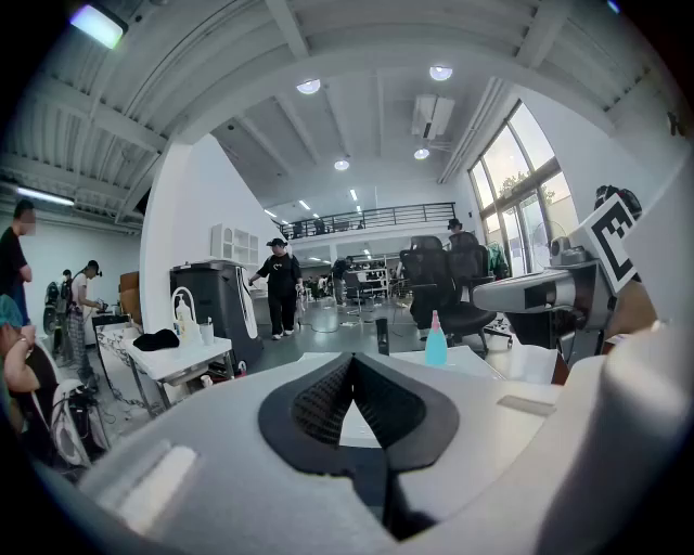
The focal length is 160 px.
1. For this image, determine the depth of the bottle at (436,343). I need it in feet. Reply in plain English.
The depth of the bottle at (436,343) is 1.6 feet.
2. How far apart are the bottle at (436,343) and pixel (338,185) in real space, point to point? I need it in feet. Reply in plain English.
Straight-line distance, the bottle at (436,343) to pixel (338,185): 23.0 feet.
3. Is pixel (415,295) located more distant from the camera compared to pixel (407,132)? Answer yes or no.
No.
4. In terms of depth, which comes first from the camera: pixel (322,136) or pixel (338,185)? Reply in plain English.
Pixel (322,136) and pixel (338,185) differ in depth, and the closer of them is pixel (322,136).
5. Is pixel (273,284) more distant from the camera than 4 feet? Answer yes or no.
Yes.
6. Guess how far pixel (207,221) is from the lens. I need it in feet. Reply in plain English.
The range from the camera to pixel (207,221) is 6.6 feet.
